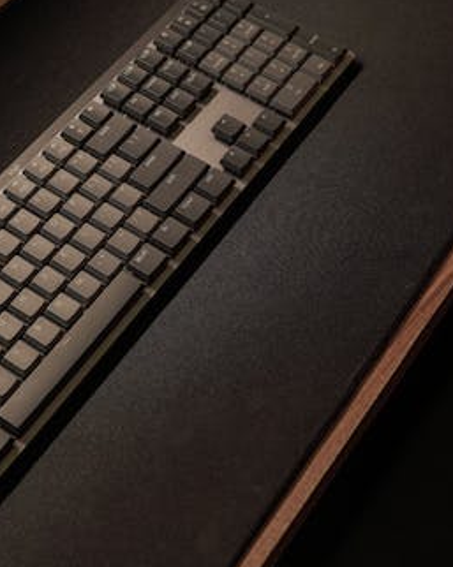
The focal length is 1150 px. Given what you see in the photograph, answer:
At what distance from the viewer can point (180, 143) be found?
2.47 feet

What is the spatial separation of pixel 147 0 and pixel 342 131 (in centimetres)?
20

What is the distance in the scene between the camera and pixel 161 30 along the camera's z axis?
0.81 metres

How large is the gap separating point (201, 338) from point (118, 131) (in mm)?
157

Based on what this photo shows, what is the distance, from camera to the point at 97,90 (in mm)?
776

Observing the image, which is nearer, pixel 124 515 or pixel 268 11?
pixel 124 515

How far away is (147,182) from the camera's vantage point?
0.72 m

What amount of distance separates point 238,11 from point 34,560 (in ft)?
1.34

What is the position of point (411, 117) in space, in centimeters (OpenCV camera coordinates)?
(12, -11, 78)

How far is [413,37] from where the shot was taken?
83cm

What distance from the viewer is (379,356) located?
0.68 m

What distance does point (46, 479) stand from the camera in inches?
25.2

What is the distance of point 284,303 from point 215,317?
42 millimetres

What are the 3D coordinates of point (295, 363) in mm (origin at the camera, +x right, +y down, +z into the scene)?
(40, 46, 675)

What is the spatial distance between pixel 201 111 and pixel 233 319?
0.16 metres

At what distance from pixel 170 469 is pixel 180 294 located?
4.5 inches

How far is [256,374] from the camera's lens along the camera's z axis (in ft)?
2.20

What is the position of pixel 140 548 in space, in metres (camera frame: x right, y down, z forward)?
(-0.05, 0.14, 0.62)

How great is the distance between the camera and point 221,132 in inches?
29.6

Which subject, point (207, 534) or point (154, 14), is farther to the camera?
point (154, 14)
